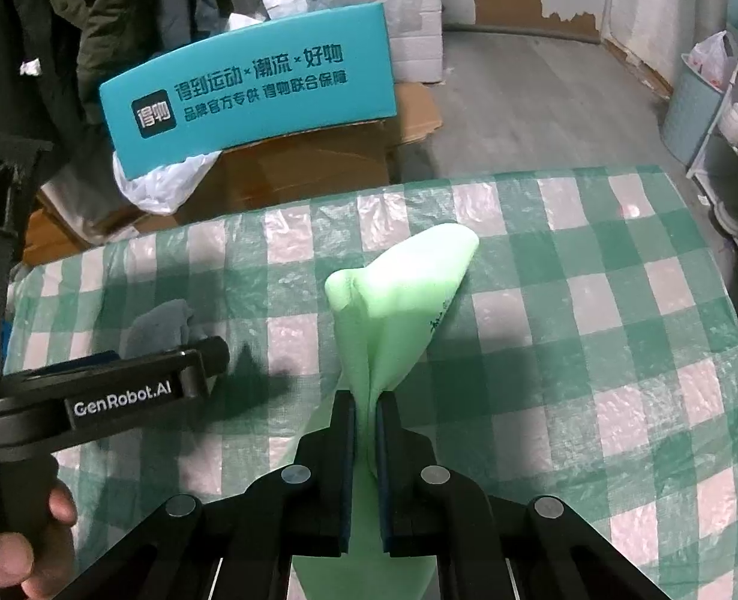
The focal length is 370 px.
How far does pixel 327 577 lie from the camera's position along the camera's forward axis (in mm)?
100

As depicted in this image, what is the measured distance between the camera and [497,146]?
2.563 feet

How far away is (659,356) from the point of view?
0.166 metres

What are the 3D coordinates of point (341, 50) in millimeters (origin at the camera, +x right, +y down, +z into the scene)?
(-27, -258, 320)

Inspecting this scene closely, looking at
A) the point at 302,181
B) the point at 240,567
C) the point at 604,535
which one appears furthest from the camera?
the point at 302,181

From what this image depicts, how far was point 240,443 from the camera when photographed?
18.8cm

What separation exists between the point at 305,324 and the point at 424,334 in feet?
0.313

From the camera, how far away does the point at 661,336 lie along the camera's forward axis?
0.170 metres

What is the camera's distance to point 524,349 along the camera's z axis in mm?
190

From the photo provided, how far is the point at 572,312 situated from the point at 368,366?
0.136 meters

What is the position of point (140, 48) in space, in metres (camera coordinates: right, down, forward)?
(-0.271, -0.305, 0.304)

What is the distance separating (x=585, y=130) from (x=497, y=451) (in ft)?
3.183

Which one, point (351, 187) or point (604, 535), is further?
point (351, 187)

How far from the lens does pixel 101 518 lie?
16.4 cm

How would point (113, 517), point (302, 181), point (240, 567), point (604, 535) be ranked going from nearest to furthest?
1. point (240, 567)
2. point (604, 535)
3. point (113, 517)
4. point (302, 181)

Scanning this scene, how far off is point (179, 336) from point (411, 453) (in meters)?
0.142

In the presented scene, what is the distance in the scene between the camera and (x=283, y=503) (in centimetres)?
6.7

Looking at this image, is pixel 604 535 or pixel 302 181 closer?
pixel 604 535

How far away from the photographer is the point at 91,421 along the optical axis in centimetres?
8.6

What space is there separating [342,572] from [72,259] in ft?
1.022

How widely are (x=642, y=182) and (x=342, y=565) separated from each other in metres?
0.293

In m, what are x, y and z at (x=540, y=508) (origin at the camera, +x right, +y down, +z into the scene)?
(0.036, 0.043, 0.063)

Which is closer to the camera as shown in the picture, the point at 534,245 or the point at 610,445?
the point at 610,445
